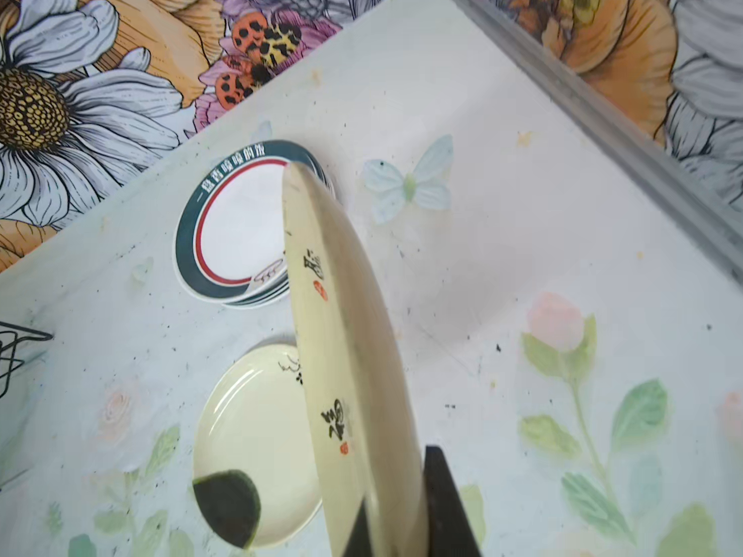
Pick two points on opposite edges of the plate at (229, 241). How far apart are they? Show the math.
Real size ≈ 18.2 cm
Edge pixels: (208, 300), (285, 140)
Size in pixels = √((285 - 208)² + (300 - 140)²) = 178 px
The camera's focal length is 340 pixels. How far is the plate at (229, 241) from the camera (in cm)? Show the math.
Depth = focal length · real size / size in pixels = 340 · 18.2 / 178 = 34.8 cm
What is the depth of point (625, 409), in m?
0.242
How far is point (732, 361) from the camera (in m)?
0.233
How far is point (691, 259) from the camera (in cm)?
26.1
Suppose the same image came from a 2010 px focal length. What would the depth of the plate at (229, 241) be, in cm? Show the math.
Depth = focal length · real size / size in pixels = 2010 · 18.2 / 178 = 205.5 cm
